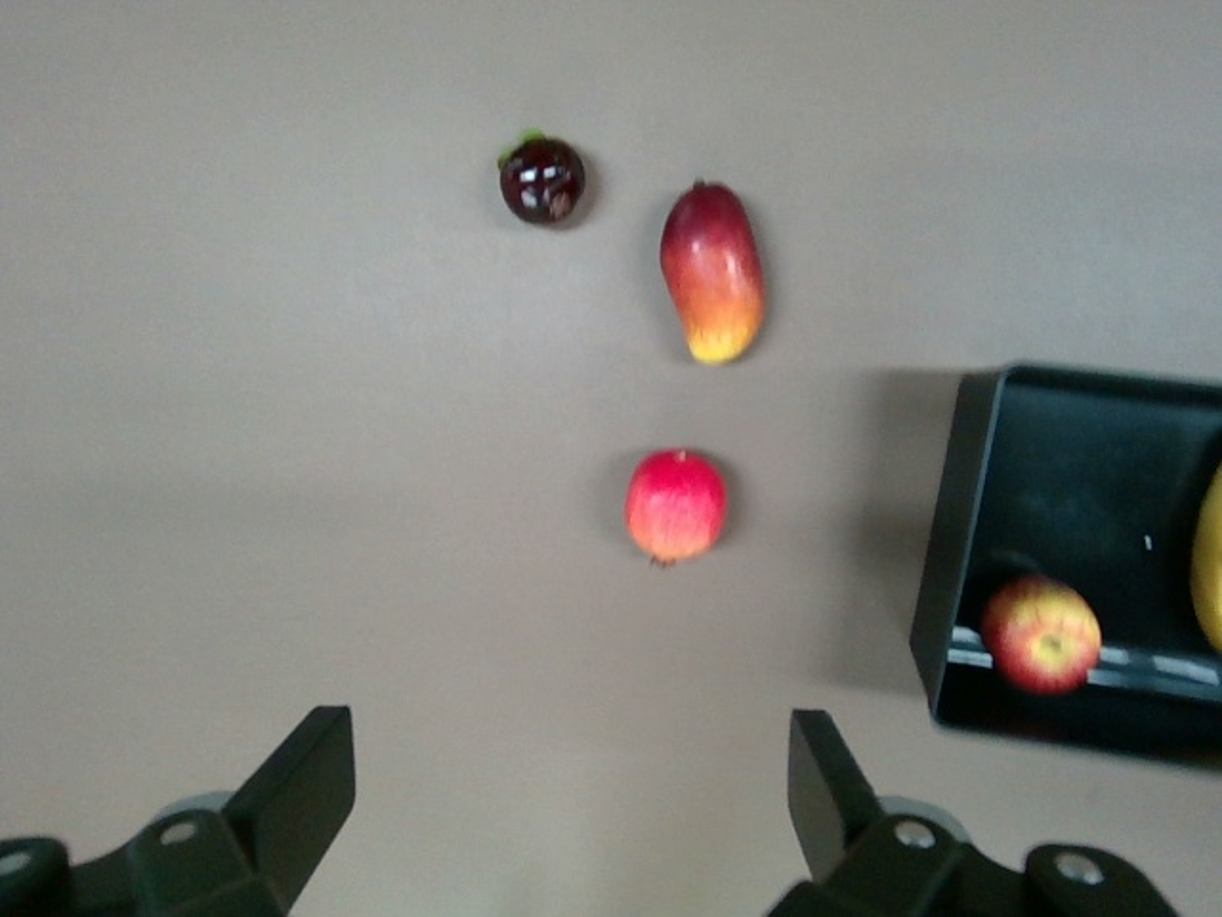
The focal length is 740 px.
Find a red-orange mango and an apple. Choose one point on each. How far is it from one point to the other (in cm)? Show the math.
Red-orange mango: pixel (713, 270), depth: about 49.6 cm
Apple: pixel (1043, 635), depth: about 49.5 cm
Difference in the image plane: about 33.1 cm
Depth difference = 49.6 - 49.5 = 0.1 cm
Straight-line distance = sqrt(difference in the image plane^2 + depth difference^2) = sqrt(33.1^2 + 0.1^2) = 33.1 cm
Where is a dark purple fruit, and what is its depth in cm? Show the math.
Pixel: (545, 182)
Edges: (499, 181), (585, 181)
Span in pixels = 585 - 499 = 86 px
Real span: about 6.0 cm
Depth = focal length * real span / span in pixels = 740 * 6.0 / 86 = 51.6 cm
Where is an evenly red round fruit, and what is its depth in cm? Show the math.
Pixel: (676, 505)
Edges: (676, 449), (676, 560)
Span in pixels = 560 - 449 = 111 px
Real span: about 7.9 cm
Depth = focal length * real span / span in pixels = 740 * 7.9 / 111 = 52.7 cm
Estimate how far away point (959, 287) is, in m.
0.53
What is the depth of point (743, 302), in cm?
50.5
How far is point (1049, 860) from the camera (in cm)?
9.8
